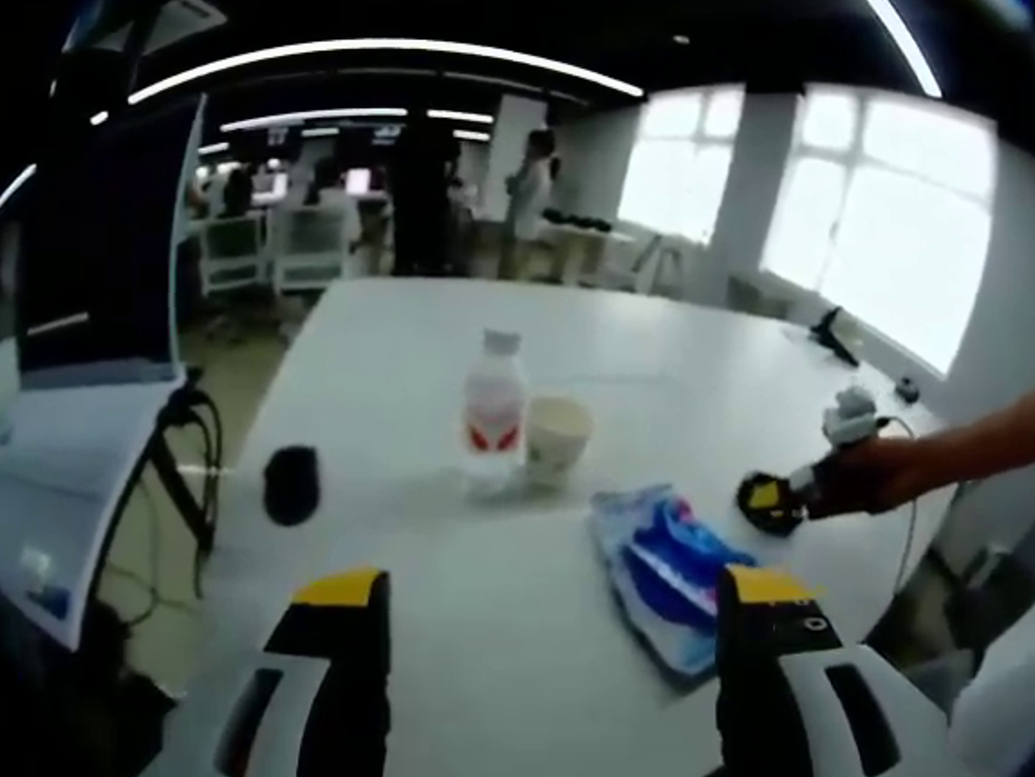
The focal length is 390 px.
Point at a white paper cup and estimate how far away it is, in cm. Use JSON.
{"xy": [560, 425], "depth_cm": 38.5}
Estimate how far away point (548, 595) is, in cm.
30.4
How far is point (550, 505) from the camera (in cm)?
39.7
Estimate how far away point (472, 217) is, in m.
2.757
